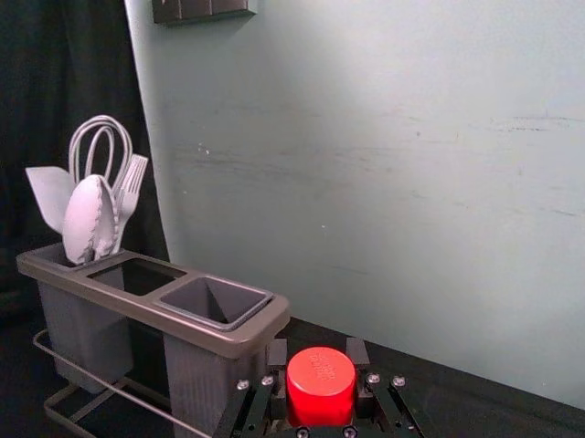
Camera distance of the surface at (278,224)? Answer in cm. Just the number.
86
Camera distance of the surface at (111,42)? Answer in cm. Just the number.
84
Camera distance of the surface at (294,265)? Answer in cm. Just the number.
86
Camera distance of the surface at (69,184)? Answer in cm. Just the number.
33
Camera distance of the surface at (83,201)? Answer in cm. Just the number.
26
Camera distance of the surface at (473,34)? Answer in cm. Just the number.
57
